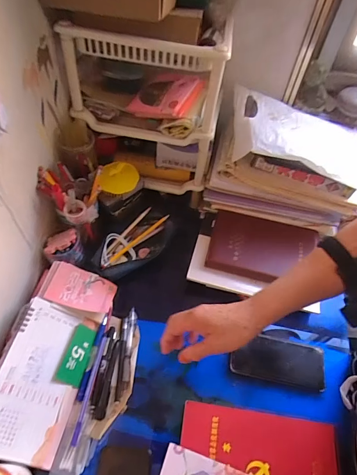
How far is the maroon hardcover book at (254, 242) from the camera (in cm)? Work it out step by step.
Edges: (213, 224), (314, 247)
Actual size across the line of sight ≈ 20.8 cm
Size in the image = √((314 - 213)² + (247 - 224)²) = 104 px
Focal length ≈ 330 px
Distance from the camera = focal length · actual size / size in the image = 330 · 20.8 / 104 = 66.0 cm
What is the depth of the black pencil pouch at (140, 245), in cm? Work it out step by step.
Edges: (94, 268), (173, 221)
Actual size across the line of sight ≈ 18.9 cm
Size in the image = √((173 - 94)² + (268 - 221)²) = 92 px
Distance from the camera = focal length · actual size / size in the image = 330 · 18.9 / 92 = 67.8 cm
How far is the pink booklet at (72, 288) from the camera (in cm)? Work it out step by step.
Edges: (45, 277), (112, 303)
Actual size across the line of sight ≈ 12.7 cm
Size in the image = √((112 - 45)² + (303 - 277)²) = 72 px
Distance from the camera = focal length · actual size / size in the image = 330 · 12.7 / 72 = 58.2 cm
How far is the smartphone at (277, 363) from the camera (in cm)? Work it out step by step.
Edges: (229, 353), (325, 377)
Actual size across the line of sight ≈ 17.3 cm
Size in the image = √((325 - 229)² + (377 - 353)²) = 99 px
Distance from the camera = focal length · actual size / size in the image = 330 · 17.3 / 99 = 57.7 cm
